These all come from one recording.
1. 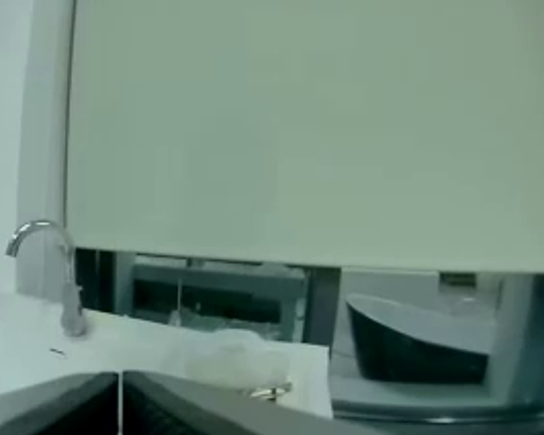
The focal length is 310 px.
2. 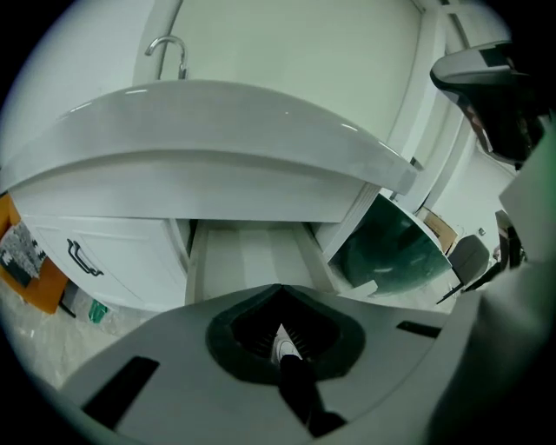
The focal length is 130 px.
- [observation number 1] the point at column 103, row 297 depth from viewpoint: 1024mm
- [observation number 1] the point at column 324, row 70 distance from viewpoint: 764mm
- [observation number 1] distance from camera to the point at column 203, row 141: 776mm
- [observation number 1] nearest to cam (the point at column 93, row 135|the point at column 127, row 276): the point at column 93, row 135
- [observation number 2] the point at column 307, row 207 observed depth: 180mm
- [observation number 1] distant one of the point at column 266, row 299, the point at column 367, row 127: the point at column 266, row 299
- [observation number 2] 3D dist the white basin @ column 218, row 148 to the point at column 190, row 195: 70mm
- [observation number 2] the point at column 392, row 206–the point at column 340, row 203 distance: 328mm
